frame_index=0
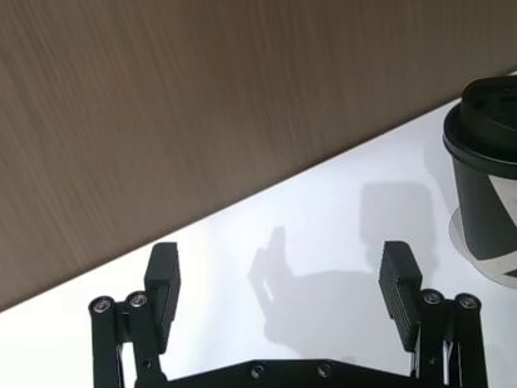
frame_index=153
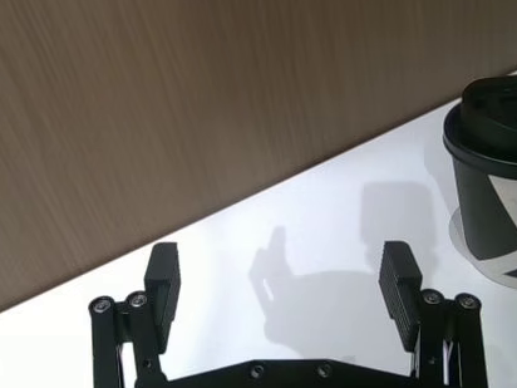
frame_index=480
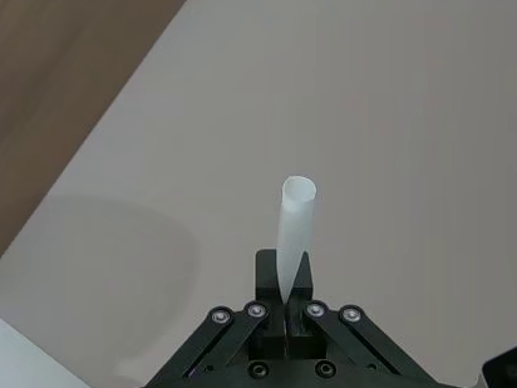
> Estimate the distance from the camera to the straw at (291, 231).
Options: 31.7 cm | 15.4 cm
15.4 cm
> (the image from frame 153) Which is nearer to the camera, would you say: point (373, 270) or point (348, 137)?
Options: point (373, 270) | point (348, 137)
point (373, 270)
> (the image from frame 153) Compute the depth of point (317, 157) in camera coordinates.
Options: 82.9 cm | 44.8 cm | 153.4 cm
44.8 cm
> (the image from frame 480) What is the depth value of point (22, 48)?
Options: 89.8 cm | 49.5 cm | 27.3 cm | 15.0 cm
49.5 cm
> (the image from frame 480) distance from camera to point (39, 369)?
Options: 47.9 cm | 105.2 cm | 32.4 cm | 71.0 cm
71.0 cm
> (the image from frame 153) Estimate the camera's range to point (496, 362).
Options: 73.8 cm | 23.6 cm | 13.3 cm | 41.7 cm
23.6 cm
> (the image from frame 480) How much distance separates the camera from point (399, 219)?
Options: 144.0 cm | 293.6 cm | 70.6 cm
70.6 cm
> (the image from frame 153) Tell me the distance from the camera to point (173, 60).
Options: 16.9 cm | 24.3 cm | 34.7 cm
34.7 cm
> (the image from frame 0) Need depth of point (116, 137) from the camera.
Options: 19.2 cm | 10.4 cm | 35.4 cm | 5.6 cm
35.4 cm
